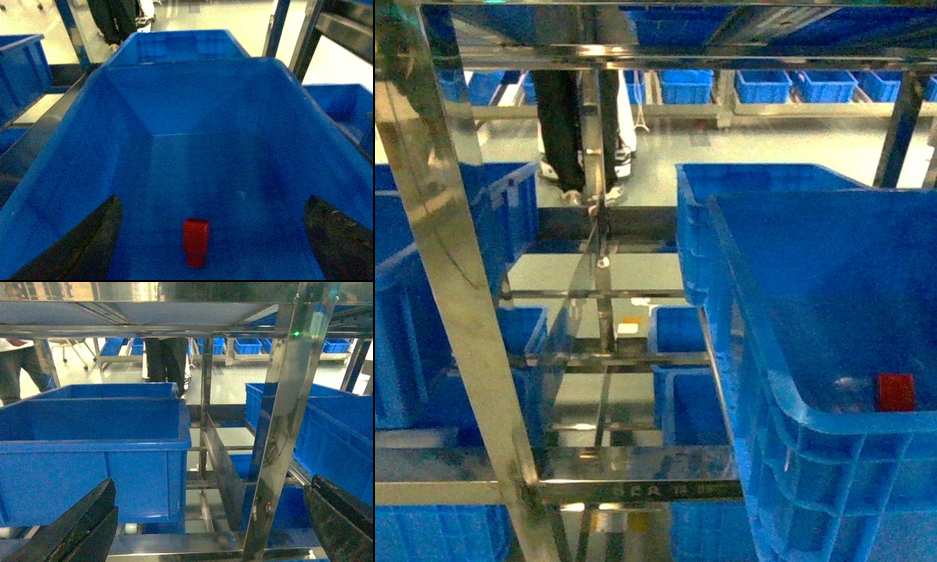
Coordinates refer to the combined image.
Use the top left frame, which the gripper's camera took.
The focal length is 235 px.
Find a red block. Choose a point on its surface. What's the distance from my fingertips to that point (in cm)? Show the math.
Where the fingertips would meet: at (210, 199), depth ≈ 10.1 cm
Red block: at (196, 241), depth ≈ 28.0 cm
Forward = object depth − fingertip depth = 28.0 − 10.1 = 17.9 cm
Right of the fingertips ≈ -0.1 cm
Down from the fingertips ≈ 9.2 cm
Total distance = √(forward² + right² + down²) = √(17.9² + (-0.1)² + 9.2²) = 20.1 cm
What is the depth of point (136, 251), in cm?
33.4
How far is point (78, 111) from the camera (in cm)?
32.1
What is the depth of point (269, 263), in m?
0.31
